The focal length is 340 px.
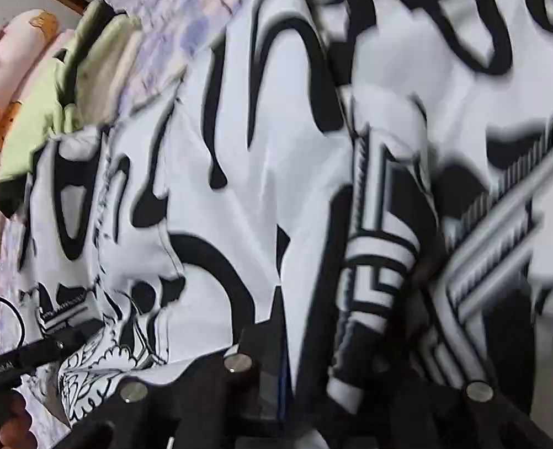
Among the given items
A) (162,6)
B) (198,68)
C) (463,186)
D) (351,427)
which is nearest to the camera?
(351,427)

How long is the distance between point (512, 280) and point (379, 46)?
10.2cm

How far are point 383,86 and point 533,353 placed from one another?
10.6 centimetres

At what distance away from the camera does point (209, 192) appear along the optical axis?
146mm

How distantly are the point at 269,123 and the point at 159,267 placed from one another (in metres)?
0.095

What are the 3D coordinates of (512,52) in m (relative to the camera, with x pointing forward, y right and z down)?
(0.095, 0.090, -0.067)

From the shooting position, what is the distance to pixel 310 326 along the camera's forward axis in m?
0.084

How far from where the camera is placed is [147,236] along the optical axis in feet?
0.554

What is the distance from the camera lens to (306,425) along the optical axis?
0.239 feet

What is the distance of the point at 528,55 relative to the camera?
0.090 meters

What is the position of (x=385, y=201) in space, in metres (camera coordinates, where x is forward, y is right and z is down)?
(0.083, 0.028, -0.006)

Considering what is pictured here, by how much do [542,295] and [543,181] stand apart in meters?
0.037

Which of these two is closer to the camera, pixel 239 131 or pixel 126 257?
pixel 239 131

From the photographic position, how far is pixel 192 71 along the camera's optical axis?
173 mm

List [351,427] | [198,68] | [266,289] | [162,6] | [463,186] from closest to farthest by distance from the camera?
[351,427], [463,186], [266,289], [198,68], [162,6]

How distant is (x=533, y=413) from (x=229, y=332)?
0.381ft

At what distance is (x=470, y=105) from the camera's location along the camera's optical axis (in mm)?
104

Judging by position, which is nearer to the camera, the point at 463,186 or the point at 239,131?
the point at 463,186

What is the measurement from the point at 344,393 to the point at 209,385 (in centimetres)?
3.2

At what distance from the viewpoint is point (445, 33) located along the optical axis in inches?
4.35

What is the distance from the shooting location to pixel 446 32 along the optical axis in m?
0.110

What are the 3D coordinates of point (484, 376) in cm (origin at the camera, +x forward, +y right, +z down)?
(8.0, 6.2, 4.7)

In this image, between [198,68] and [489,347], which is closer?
[489,347]
